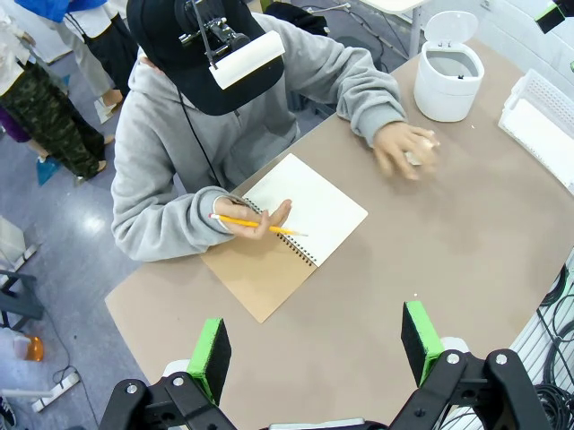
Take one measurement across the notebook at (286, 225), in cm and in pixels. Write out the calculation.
Real span: about 27.9 cm
Edge pixels: (226, 286), (329, 183)
Span in pixels = sqrt((329 - 226)^2 + (286 - 183)^2) = 146 px
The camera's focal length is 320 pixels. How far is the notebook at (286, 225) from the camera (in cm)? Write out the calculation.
Depth = focal length * real span / span in pixels = 320 * 27.9 / 146 = 61.2 cm
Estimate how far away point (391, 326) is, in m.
0.512
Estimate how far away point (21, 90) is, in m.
1.118
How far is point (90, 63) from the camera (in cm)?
164.2
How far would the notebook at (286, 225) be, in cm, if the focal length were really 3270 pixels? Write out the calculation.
Depth = focal length * real span / span in pixels = 3270 * 27.9 / 146 = 624.9 cm
